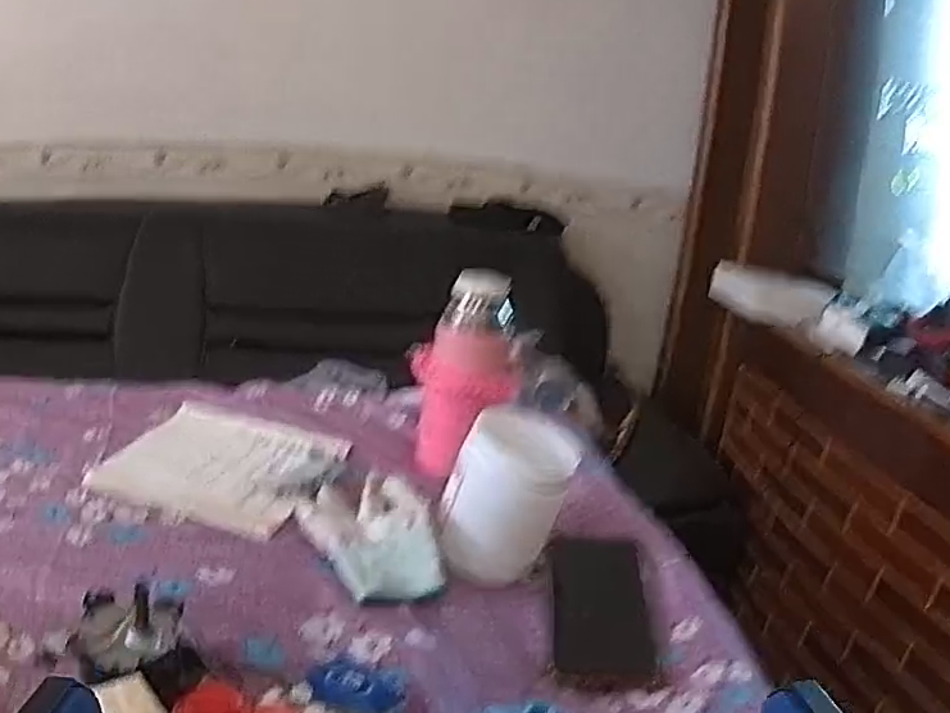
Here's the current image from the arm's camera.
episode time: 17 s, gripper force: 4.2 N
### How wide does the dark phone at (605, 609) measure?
Maybe 7.4 cm.

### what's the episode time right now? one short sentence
The episode time is 17 s.

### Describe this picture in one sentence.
A slightly blurry view of a table with a purple floral cloth holding a pink bottle, a white container, a paper and a dark flat rectangular object, with a black sofa behind it and a brick-patterned wall and window on the right.

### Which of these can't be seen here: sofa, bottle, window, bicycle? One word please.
Bicycle

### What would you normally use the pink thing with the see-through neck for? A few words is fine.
holding drinks

